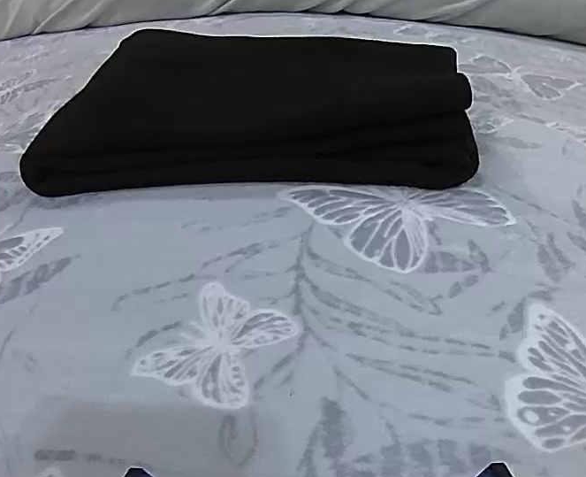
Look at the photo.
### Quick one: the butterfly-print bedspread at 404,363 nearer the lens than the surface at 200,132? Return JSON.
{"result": true}

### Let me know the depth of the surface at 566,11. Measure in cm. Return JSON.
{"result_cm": 71.6}

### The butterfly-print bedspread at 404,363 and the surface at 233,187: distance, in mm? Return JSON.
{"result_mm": 174}

